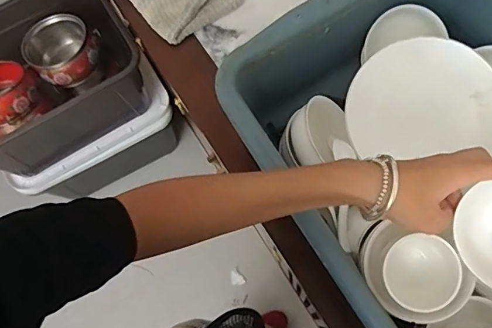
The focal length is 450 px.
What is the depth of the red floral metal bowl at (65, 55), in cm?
116.4
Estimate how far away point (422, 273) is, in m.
0.481
